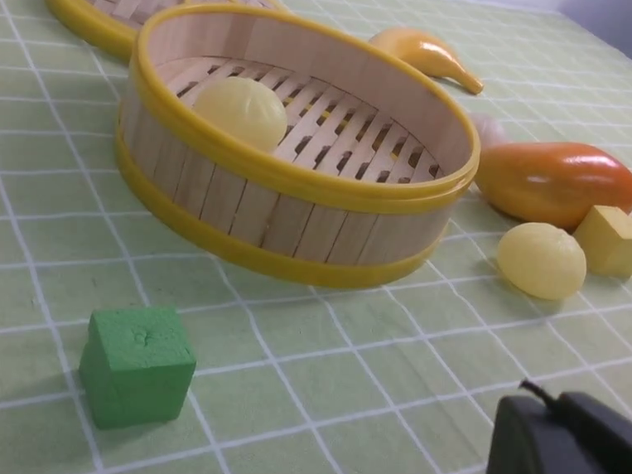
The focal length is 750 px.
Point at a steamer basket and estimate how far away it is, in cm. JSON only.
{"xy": [325, 211], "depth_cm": 37.4}
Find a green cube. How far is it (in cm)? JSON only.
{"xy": [137, 360], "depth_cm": 27.9}
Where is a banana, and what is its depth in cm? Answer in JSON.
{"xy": [409, 44], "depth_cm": 66.4}
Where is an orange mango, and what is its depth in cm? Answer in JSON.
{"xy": [542, 181], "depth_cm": 50.2}
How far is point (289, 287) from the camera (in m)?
0.393
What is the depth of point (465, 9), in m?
0.938
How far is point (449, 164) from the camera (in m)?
0.466
